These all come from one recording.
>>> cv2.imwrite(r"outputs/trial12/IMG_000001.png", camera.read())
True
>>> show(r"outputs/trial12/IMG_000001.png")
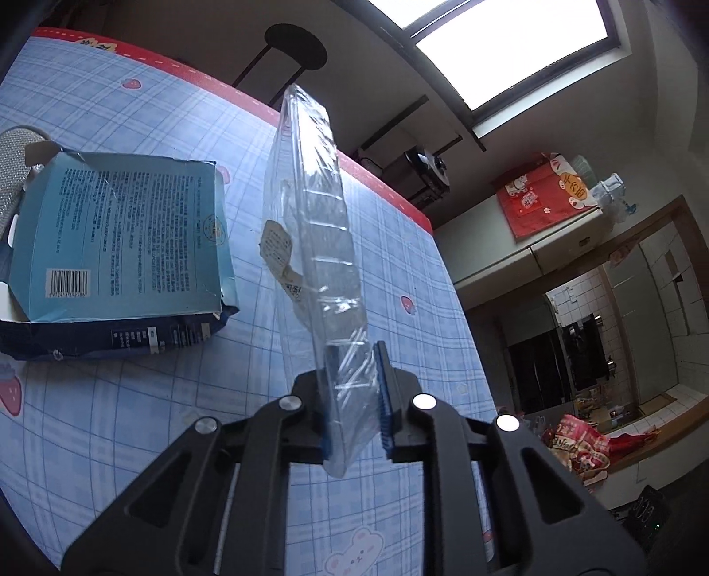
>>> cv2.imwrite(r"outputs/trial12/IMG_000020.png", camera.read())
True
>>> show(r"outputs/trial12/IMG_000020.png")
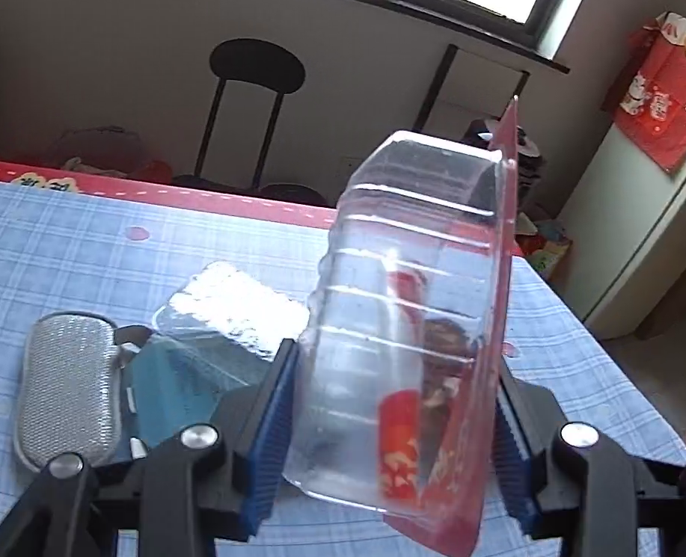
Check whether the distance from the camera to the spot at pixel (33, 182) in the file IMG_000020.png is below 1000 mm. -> yes
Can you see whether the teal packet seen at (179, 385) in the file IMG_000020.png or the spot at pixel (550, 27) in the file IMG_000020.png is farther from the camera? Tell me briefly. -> The spot at pixel (550, 27) in the file IMG_000020.png is further away.
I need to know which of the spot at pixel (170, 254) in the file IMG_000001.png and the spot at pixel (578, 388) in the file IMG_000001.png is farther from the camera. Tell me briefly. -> the spot at pixel (578, 388) in the file IMG_000001.png
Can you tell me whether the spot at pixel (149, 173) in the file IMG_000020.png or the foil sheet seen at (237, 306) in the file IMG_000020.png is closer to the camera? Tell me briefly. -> The foil sheet seen at (237, 306) in the file IMG_000020.png is the nearer one.
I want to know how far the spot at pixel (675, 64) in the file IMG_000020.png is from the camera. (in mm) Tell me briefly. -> I'd say 1258 mm.
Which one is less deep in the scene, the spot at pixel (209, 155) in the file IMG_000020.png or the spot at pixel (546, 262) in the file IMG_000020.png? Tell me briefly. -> The spot at pixel (209, 155) in the file IMG_000020.png is the nearer one.
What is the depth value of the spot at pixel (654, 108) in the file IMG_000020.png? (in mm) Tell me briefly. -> It's about 1369 mm away.
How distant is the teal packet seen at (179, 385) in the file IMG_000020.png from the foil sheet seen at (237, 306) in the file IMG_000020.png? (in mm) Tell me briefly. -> ~88 mm
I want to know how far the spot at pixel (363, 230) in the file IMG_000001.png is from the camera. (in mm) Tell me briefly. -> I'd say 354 mm.
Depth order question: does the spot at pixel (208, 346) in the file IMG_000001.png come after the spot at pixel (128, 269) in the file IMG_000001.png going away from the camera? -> yes
